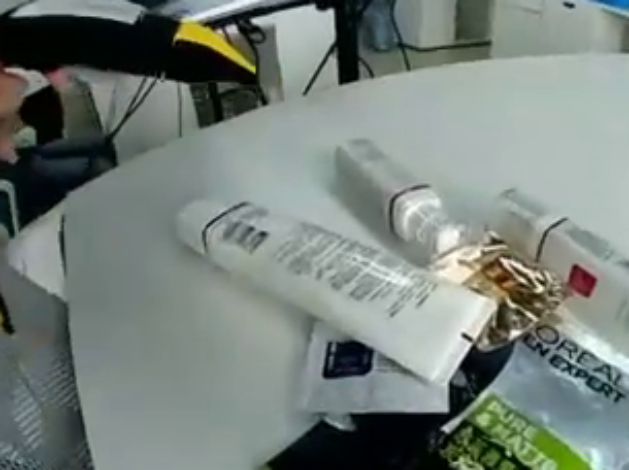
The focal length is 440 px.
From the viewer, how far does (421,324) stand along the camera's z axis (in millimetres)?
179

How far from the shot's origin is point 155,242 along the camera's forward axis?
0.29 metres

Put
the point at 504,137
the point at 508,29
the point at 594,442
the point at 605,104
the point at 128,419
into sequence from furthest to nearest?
the point at 508,29
the point at 605,104
the point at 504,137
the point at 128,419
the point at 594,442

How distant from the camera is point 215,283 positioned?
0.25 metres

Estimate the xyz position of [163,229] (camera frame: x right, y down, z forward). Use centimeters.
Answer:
(-10.9, -0.8, 30.5)

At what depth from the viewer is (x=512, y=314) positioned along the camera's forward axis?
0.19 meters

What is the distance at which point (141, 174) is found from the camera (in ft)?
1.29

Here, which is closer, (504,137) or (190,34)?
(190,34)

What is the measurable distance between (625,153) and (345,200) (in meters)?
0.27

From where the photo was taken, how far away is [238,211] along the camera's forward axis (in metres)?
0.25

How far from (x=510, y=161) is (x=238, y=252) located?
0.741ft

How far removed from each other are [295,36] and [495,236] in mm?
1951

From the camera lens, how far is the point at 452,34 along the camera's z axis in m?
3.42

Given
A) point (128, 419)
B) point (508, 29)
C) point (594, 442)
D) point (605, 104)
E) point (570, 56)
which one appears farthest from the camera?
point (508, 29)

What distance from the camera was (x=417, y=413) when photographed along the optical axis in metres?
0.16

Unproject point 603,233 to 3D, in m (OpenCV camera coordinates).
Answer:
(0.184, -0.009, 0.239)

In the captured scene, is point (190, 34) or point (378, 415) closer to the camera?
point (378, 415)

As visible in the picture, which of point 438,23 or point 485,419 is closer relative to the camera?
point 485,419

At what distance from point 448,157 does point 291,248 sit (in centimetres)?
17.6

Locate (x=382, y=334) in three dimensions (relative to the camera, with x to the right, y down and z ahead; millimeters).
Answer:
(28, 42, 178)

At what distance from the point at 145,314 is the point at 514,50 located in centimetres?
299.1

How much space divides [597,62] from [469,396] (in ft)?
2.40

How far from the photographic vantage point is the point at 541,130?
368mm
